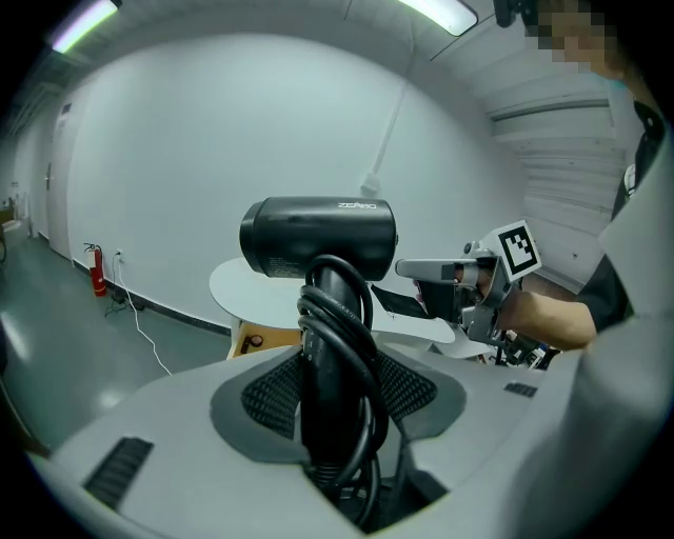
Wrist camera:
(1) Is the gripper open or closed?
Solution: The gripper's jaws are apart, with the black handle standing between them.
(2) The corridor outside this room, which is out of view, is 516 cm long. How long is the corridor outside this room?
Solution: The corridor is 516 cm long.
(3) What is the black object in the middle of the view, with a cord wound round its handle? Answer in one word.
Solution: Hairdryer
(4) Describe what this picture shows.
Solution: A wide-angle view of a room with pale walls shows a black hair dryer up close, a white table behind it, a person at the right using a device with a black-and-white square marker, and a red fire extinguisher by the wall at the left.
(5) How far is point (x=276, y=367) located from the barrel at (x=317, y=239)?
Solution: 90mm.
